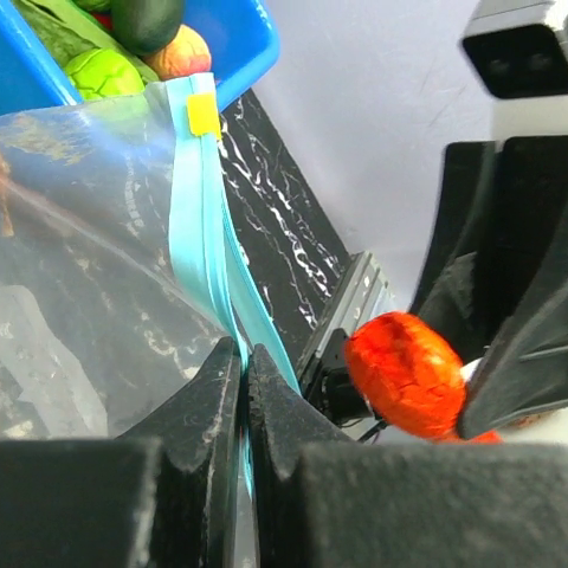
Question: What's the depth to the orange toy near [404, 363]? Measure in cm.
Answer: It's roughly 17 cm from the lens.

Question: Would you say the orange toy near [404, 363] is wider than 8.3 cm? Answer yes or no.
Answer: No.

